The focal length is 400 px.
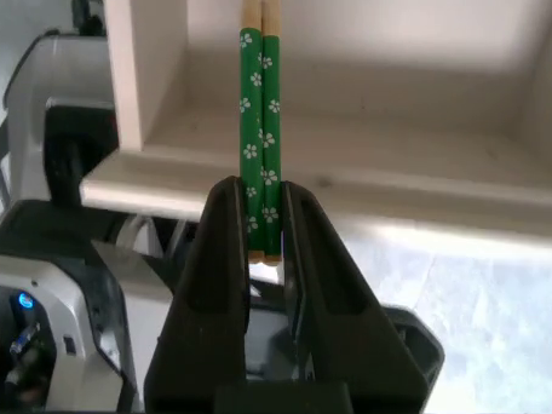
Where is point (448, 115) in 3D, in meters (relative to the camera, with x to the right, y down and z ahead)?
(0.175, -0.094, 0.426)

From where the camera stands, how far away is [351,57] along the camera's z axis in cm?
40.2

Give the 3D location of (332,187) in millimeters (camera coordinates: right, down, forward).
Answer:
(42, -15, 310)

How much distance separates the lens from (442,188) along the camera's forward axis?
32.0 cm

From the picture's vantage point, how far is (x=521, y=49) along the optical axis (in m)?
0.391

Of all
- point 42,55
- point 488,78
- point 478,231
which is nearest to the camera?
point 478,231

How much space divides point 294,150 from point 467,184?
139 mm

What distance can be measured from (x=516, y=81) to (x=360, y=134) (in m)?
0.158

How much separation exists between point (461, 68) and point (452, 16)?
0.050 m

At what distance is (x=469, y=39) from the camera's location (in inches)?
15.33

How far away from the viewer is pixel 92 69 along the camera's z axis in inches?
23.37

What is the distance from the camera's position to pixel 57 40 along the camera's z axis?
1.892ft

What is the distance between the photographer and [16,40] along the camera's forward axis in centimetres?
76.1

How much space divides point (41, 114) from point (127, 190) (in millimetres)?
466

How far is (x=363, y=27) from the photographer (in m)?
0.389

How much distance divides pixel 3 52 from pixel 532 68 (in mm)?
927

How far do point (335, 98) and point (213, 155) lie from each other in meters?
0.166

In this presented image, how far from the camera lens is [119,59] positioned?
279 mm

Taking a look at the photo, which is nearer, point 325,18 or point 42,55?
point 325,18

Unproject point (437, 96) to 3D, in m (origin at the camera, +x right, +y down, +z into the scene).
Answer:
(0.161, -0.112, 0.418)

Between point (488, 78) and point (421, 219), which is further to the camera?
point (488, 78)

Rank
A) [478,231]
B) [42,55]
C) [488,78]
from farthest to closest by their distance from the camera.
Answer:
[42,55]
[488,78]
[478,231]

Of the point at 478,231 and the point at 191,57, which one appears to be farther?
the point at 191,57
